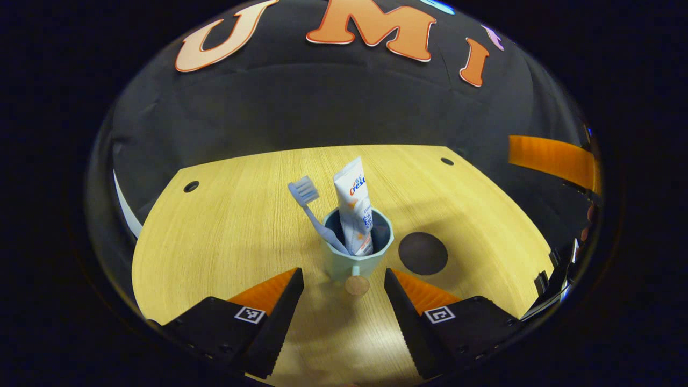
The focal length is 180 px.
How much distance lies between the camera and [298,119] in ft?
1.51

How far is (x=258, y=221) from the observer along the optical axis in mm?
312

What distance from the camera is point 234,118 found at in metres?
0.39

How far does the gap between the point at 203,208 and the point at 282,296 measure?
385 mm

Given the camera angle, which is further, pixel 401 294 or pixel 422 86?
pixel 422 86

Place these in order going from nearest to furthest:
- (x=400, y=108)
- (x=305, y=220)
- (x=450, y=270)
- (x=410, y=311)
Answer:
(x=410, y=311) → (x=450, y=270) → (x=305, y=220) → (x=400, y=108)

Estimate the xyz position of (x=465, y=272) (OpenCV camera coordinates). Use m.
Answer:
(0.227, 0.163, 0.225)

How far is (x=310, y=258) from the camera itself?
259mm

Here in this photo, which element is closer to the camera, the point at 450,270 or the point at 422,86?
the point at 450,270

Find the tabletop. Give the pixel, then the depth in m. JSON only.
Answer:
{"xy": [215, 242], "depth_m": 0.254}

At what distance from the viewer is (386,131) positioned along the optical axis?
58.0 centimetres

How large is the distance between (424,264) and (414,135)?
579mm

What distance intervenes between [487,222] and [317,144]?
1.931ft

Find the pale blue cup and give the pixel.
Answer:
[354, 261]

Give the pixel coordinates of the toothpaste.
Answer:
(354,209)

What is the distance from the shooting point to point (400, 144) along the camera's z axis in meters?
0.64

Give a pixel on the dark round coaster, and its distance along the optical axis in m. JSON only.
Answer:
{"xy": [423, 253], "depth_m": 0.263}

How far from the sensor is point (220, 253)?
23.6 cm

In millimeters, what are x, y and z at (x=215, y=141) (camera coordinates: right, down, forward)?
(-419, -202, 413)

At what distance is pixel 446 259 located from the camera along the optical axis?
9.93 inches

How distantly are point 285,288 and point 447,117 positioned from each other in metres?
0.83

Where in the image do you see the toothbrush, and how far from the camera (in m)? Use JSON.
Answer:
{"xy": [324, 231], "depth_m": 0.150}
